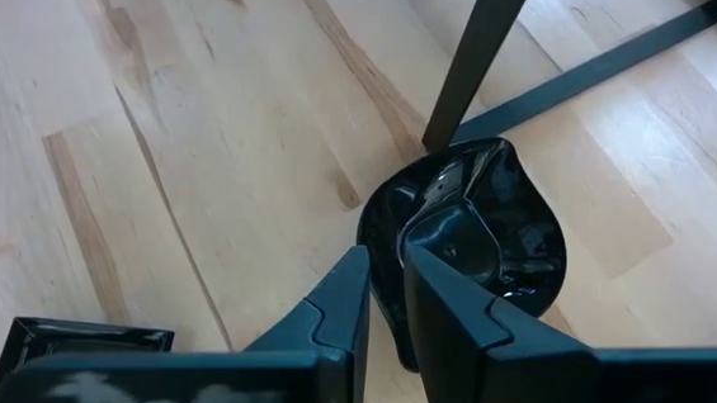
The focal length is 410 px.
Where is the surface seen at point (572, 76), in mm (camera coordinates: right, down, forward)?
(126, -73, 241)

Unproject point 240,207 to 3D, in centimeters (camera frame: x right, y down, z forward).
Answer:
(-5.9, 0.3, 20.7)

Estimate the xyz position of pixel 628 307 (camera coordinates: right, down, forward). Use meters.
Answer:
(0.131, 0.051, 0.200)

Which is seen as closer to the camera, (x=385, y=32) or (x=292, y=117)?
(x=292, y=117)

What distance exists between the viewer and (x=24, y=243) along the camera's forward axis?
7.70 inches

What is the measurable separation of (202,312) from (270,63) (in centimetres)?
13.9

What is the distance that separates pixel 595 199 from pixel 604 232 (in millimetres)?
18

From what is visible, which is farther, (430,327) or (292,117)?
(292,117)

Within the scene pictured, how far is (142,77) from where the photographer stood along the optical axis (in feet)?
0.75

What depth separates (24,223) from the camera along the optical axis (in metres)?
0.20

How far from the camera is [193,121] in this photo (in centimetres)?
22.0

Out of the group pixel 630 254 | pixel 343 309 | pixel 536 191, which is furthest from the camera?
pixel 630 254

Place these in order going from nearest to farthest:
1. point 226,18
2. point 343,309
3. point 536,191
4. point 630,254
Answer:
point 343,309 → point 536,191 → point 630,254 → point 226,18

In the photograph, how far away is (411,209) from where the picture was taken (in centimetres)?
18.3

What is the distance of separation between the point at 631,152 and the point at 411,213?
5.46 inches

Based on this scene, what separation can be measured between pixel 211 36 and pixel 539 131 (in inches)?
7.67

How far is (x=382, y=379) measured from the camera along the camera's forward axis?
0.18 meters

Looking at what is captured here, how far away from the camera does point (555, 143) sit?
0.743ft

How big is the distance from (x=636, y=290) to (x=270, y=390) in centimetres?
22.4

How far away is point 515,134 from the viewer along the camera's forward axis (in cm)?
22.7

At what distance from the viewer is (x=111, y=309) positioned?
0.618ft

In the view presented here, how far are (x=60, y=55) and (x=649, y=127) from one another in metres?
0.34

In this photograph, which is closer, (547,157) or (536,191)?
(536,191)
